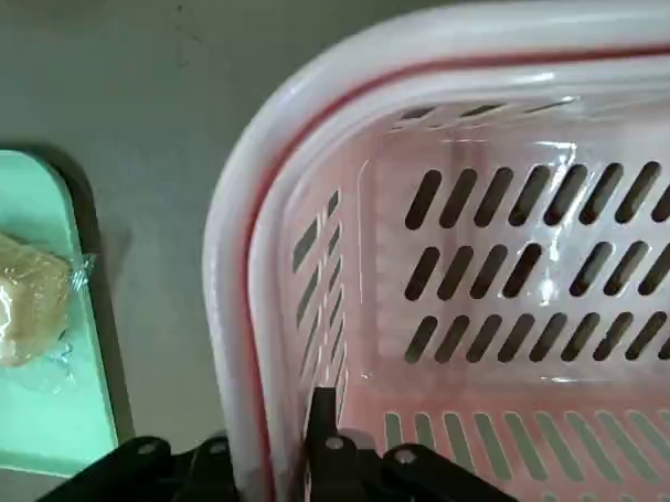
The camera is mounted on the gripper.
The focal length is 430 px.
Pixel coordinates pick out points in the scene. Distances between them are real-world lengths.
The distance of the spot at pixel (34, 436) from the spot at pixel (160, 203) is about 9.8 inches.
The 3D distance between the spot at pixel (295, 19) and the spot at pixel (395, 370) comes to 8.4 inches.
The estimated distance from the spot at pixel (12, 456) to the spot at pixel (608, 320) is 18.9 inches.
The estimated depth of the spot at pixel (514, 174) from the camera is 9.0 inches.
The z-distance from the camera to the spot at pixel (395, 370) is 10.6 inches.
